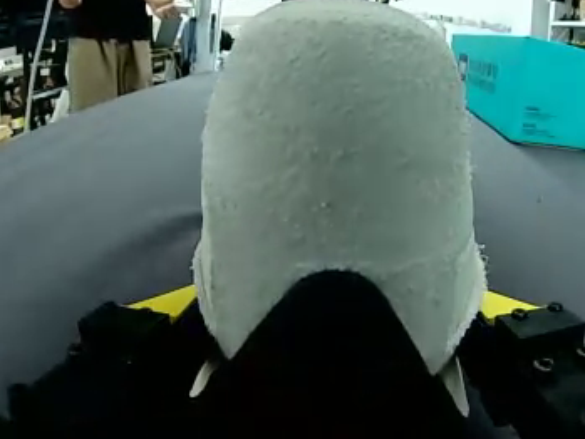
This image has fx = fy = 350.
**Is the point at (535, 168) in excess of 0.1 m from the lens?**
Yes.

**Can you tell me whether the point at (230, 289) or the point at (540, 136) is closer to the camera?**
point at (230, 289)

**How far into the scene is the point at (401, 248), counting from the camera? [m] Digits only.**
0.068

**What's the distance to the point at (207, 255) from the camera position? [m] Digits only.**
0.081

